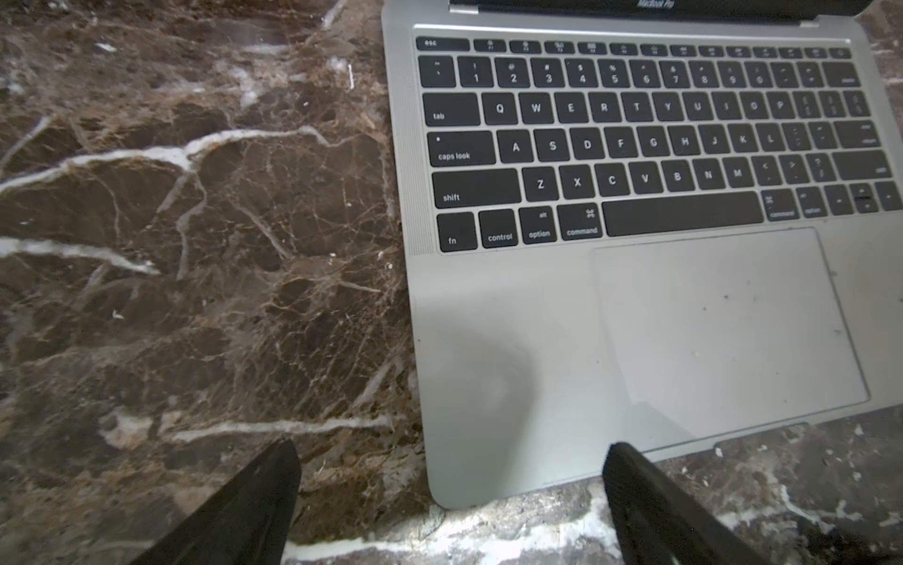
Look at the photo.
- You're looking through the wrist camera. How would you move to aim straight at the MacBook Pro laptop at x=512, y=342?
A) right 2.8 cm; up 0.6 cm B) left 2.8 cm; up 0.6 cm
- A
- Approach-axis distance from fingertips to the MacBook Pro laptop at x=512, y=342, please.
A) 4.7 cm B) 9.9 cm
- A
